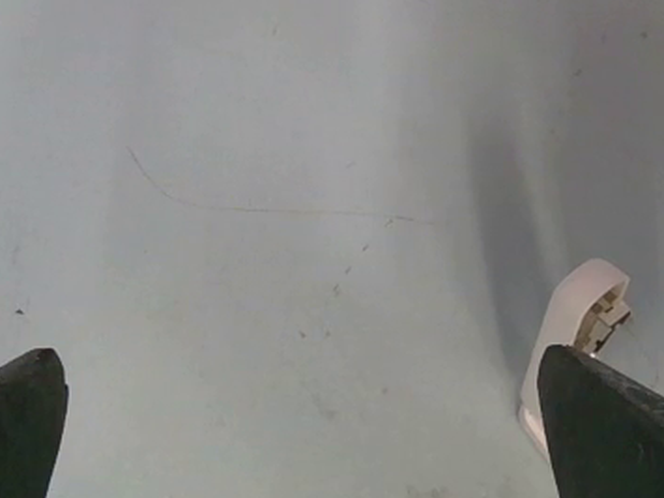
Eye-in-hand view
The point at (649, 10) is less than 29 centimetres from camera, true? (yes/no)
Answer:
no
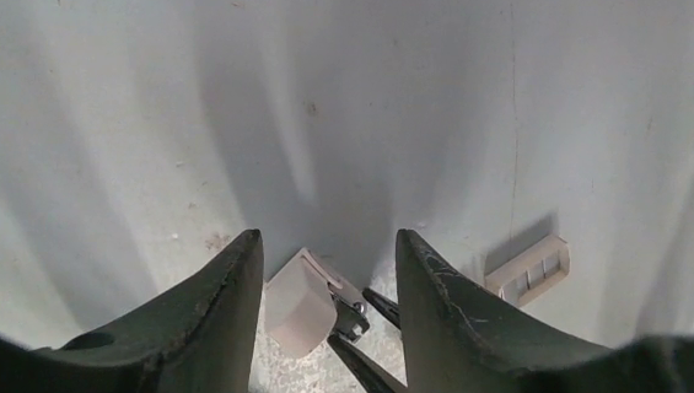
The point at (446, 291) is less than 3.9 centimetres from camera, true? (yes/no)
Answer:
no
